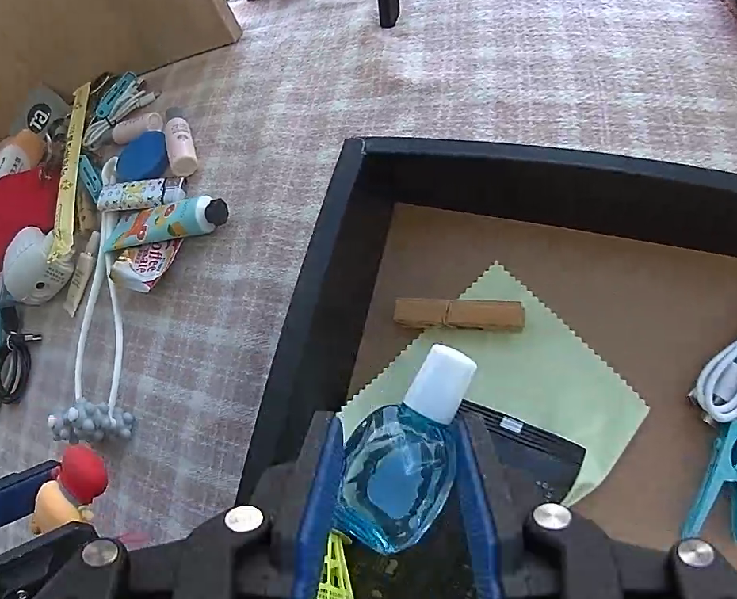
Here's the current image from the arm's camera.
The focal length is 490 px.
**Question:** Estimate, in the real 3D scene, the distance from the white cap at <441, 383> to the green cloth at <521, 372>.
**Answer:** about 0.103 m

**Question:** Which has the larger distance to the camera, the white cap at <441, 383> or the blue peg at <723, 484>?
**Answer:** the blue peg

**Question:** Between the spot at pixel <56, 127> and the green cloth at <521, 372>, which is nearer the lens?
**Answer:** the green cloth at <521, 372>

**Question:** Which one's further back, the spot at pixel <483, 281> or the spot at pixel <191, 307>?
**Answer:** the spot at pixel <191, 307>

**Question:** In this picture, how far from the camera is the spot at pixel <169, 386>?
**Answer:** about 0.282 m

**Question:** The spot at pixel <509, 256> or the spot at pixel <287, 222>: which one is nearer the camera?
**Answer:** the spot at pixel <509, 256>

